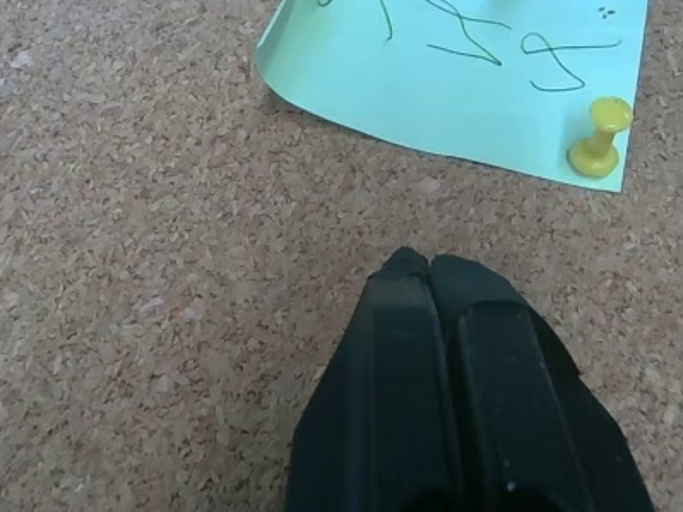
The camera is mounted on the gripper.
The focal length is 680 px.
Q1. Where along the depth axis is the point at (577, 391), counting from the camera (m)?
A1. About 0.070 m

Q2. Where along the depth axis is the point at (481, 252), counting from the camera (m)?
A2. About 0.110 m

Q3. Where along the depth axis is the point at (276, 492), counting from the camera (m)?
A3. About 0.095 m

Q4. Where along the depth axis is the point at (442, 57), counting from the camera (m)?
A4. About 0.129 m

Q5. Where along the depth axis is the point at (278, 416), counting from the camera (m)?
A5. About 0.100 m

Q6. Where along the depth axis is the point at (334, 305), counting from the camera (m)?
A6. About 0.107 m

